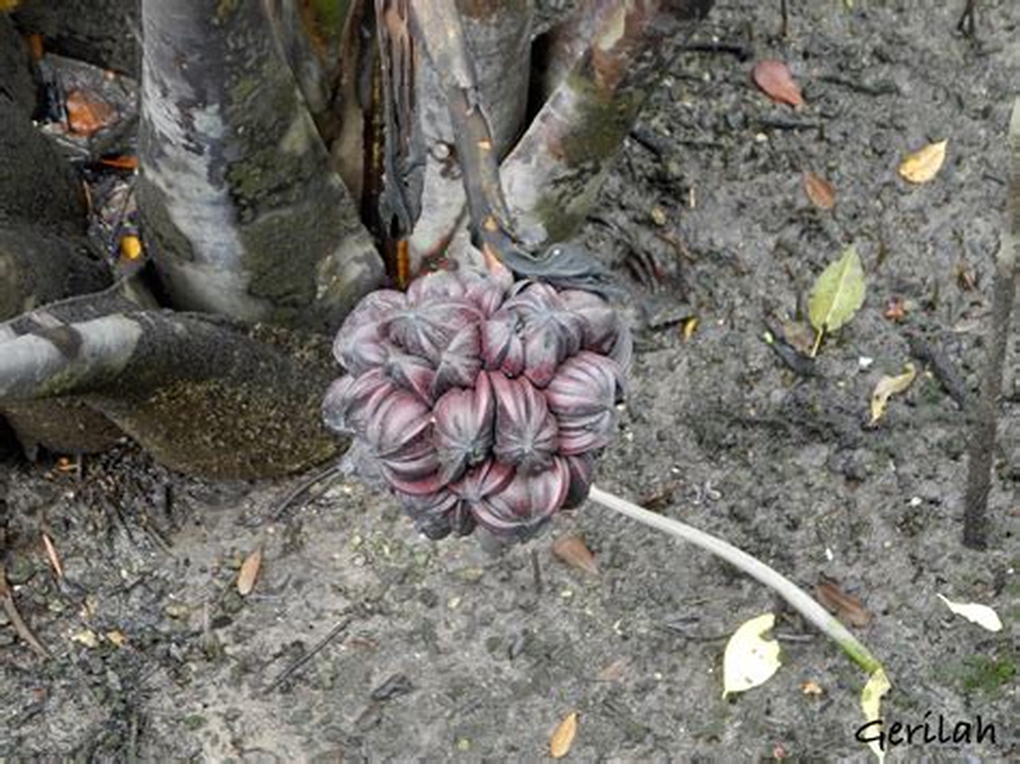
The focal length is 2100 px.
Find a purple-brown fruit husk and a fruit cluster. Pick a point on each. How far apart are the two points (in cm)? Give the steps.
Purple-brown fruit husk: at (463, 429), depth ~ 181.1 cm
Fruit cluster: at (480, 399), depth ~ 180.9 cm
Offset across the image ~ 3.0 cm
Depth offset = 181.1 - 180.9 = 0.2 cm
Straight-line distance = sqrt(offset across the image**2 + depth offset**2) = sqrt(3.0**2 + 0.2**2) = 3.0 cm
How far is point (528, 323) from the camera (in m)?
1.798
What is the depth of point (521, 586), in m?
2.667
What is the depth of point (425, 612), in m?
2.656
